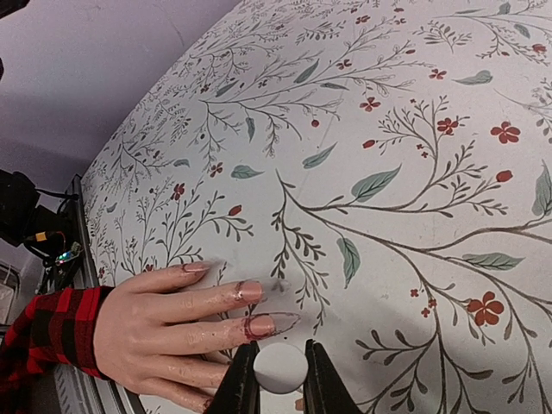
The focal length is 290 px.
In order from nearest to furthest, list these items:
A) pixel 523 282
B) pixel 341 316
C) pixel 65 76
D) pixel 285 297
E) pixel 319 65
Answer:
1. pixel 523 282
2. pixel 341 316
3. pixel 285 297
4. pixel 319 65
5. pixel 65 76

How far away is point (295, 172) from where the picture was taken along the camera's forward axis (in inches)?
7.57

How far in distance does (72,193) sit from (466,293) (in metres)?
0.61

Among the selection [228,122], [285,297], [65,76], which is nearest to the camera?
[285,297]

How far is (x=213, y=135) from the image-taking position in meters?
0.27

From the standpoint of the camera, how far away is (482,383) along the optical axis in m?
0.08

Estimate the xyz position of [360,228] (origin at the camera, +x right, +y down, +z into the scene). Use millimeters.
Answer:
(43, 12, 149)

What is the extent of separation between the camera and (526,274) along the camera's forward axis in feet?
0.30

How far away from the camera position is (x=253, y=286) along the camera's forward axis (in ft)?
0.46

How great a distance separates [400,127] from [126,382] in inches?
9.45

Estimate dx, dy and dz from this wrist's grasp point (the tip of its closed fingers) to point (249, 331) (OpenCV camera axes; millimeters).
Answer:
(-14, 5, 32)

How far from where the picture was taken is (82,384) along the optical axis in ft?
0.66

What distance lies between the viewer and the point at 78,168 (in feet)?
1.74

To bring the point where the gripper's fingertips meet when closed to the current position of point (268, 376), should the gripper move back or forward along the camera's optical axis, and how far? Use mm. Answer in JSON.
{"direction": "back", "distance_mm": 19}

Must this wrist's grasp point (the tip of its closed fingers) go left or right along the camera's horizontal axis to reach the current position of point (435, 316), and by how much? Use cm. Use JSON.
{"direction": "right", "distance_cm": 6.7}

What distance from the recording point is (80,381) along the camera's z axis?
8.04 inches

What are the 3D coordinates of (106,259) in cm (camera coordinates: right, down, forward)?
(-18.3, 5.8, 27.6)

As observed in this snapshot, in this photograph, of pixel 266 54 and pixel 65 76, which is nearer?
pixel 266 54

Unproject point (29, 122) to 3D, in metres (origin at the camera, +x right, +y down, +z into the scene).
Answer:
(-0.489, -0.163, 0.423)

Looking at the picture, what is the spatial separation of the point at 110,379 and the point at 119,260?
0.399 feet

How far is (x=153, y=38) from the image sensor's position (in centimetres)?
51.6

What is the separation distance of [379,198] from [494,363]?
101mm

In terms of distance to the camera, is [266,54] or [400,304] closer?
[400,304]

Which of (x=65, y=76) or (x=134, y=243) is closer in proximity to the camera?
(x=134, y=243)

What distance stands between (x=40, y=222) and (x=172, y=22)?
47.7cm

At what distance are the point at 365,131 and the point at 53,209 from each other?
0.64 meters

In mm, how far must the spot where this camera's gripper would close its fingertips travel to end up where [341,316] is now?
47
